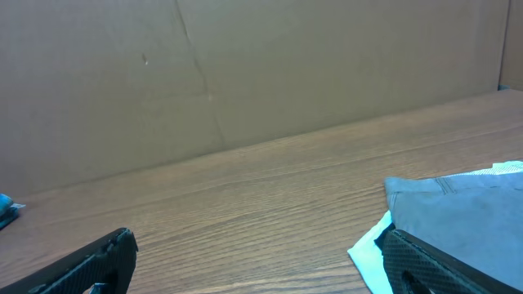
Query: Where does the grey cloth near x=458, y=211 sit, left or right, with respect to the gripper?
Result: Right.
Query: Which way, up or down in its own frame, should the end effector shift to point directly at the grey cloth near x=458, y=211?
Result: Down.
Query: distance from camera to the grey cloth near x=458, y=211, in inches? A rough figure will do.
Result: Approximately 12 inches.
